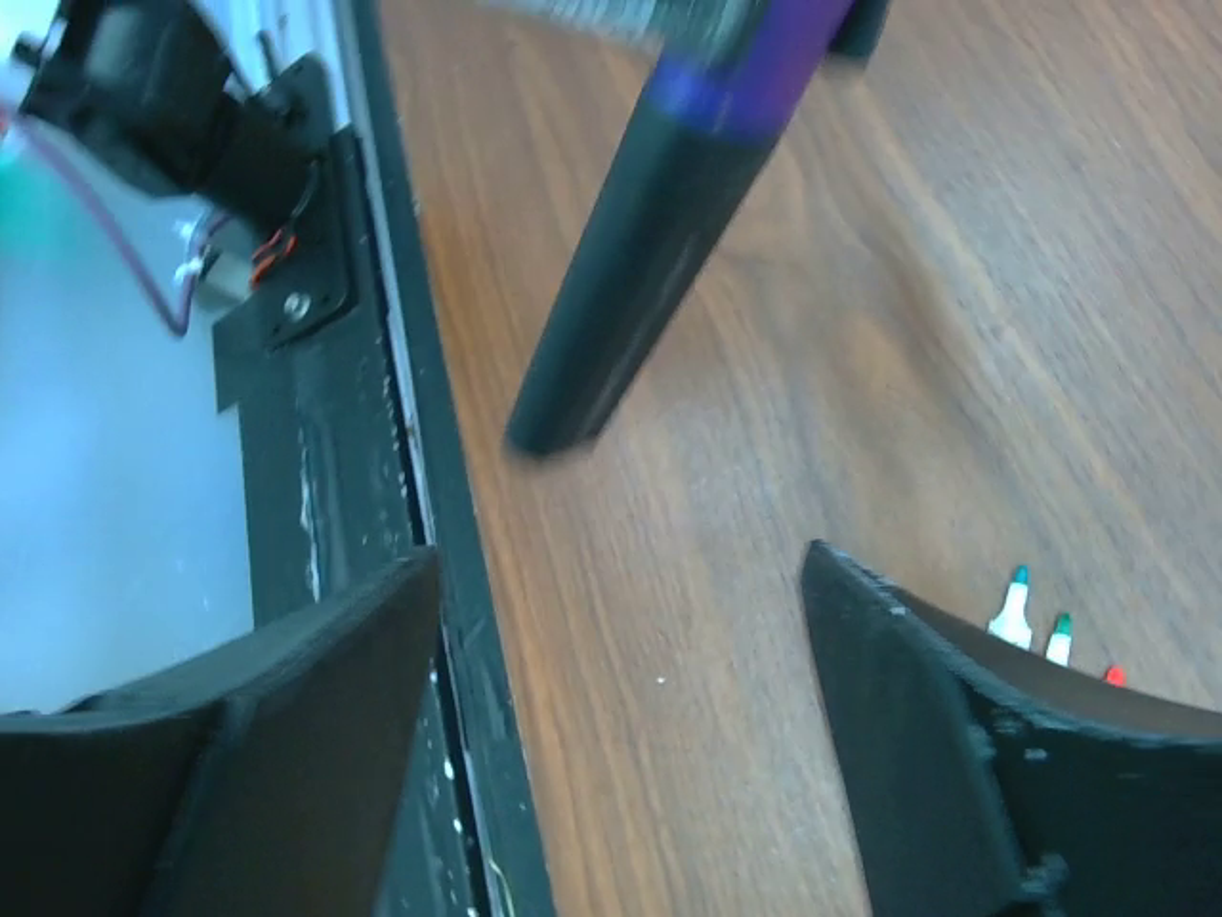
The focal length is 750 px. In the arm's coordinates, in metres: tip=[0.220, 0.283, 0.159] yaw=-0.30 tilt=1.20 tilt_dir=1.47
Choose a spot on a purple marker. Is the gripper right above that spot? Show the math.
Purple marker: at (707, 125)
Going straight down, the gripper lands at: (801, 615)
Offset right in the image ≈ 0.042 m, ignoring height (the point only appears left of the landing spot because of the viewpoint)
Offset up in the image ≈ 0.043 m
Image right, in the arm's axes = (cos(yaw), sin(yaw)) = (cos(-0.30), sin(-0.30)) = (0.955, -0.296)
Image up, in the arm's axes = (-sin(yaw), cos(yaw)) = (0.296, 0.955)
Move = offset right × image right + offset up × image up = 0.042 × (0.955, -0.296) + 0.043 × (0.296, 0.955) = (0.053, 0.029) m
Target = tip + move = (0.220, 0.283) + (0.053, 0.029) = (0.273, 0.312) m
Distance to move = √(0.053² + 0.029²) = 0.060 m
Lined up (within 0.02 m)? 0.060 ≥ 0.02, so no
